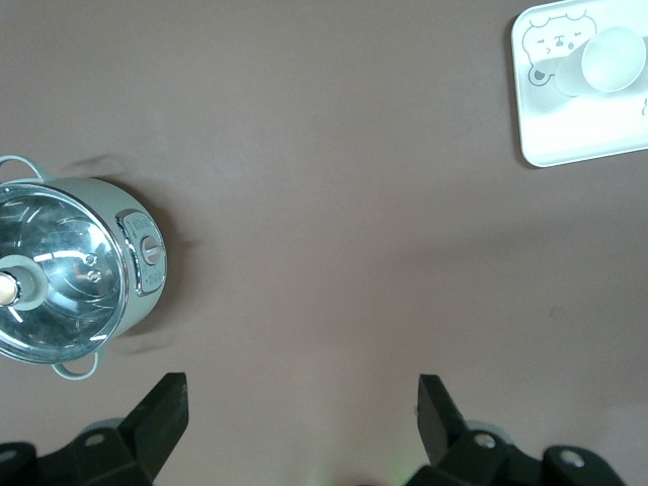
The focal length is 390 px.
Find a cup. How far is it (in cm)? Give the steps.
Pixel: (605, 65)
Opposite edges: (588, 40), (614, 91)
Apparent size = √((614 - 588)² + (91 - 40)²) = 57 px
Physical size ≈ 7.1 cm
Depth = focal length × physical size / apparent size = 390 × 7.1 / 57 = 48.6 cm
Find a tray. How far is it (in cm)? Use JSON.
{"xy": [563, 129], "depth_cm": 57.3}
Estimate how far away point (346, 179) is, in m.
0.599
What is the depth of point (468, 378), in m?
0.648
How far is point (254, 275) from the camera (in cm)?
63.1
